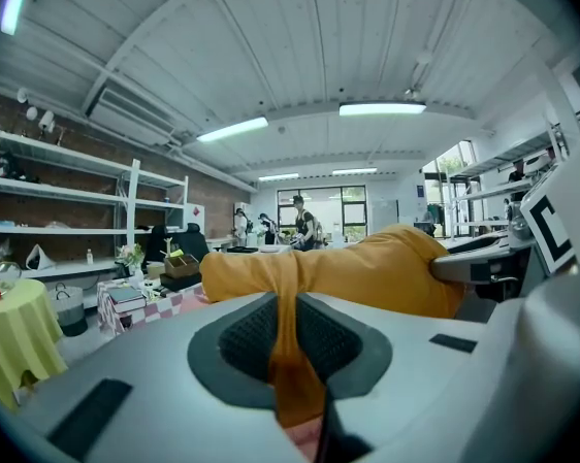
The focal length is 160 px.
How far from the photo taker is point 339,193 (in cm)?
479.4

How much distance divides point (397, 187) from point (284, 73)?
4878 millimetres

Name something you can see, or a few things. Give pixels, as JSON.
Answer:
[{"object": "pillow", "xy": [364, 269]}]

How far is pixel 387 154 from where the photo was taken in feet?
10.901

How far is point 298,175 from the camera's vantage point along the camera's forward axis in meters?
4.663

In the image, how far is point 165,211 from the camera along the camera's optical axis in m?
2.479

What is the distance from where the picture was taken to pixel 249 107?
6.101 ft

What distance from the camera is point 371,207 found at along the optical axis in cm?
474.0

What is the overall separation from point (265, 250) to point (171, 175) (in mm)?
2625

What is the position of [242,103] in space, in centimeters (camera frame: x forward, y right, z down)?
(174.9, -68.3, -183.3)

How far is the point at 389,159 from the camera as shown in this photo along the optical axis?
333.1cm

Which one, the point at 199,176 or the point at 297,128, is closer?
the point at 297,128

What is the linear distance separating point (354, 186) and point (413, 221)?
2415 mm

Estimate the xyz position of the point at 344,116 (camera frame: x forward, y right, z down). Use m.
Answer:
(2.098, 0.919, -1.883)

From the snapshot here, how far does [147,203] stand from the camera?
5.577ft

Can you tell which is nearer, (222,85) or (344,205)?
(222,85)

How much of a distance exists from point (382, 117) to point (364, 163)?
6.235 feet

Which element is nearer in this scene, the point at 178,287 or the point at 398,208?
the point at 178,287
